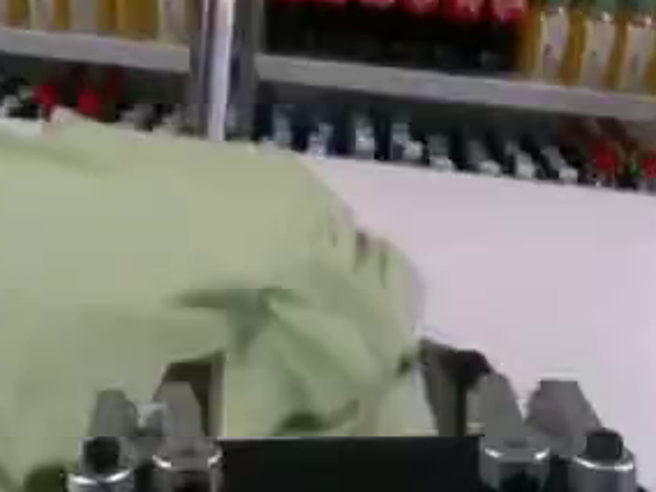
Question: So how far away from us is the spot at (615, 382) in this picture? [cm]
Answer: 34.4

Question: Give the depth of the spot at (10, 391) relative to the camera. [cm]
Answer: 26.6

Question: Depth check: is the spot at (654, 56) in front of the spot at (627, 331) from the camera's point of view?
Answer: Nope.

Question: Tell me the distance from the viewpoint to the spot at (608, 172). [cm]
Answer: 133.7

Question: Is the spot at (437, 61) at less than 59cm from the camera?
Answer: Nope.

Question: Please report the distance between the lens and the spot at (652, 472). [cm]
Answer: 29.0

Question: Next, the distance between the spot at (10, 391) and the spot at (608, 172). [cm]
Answer: 124.0

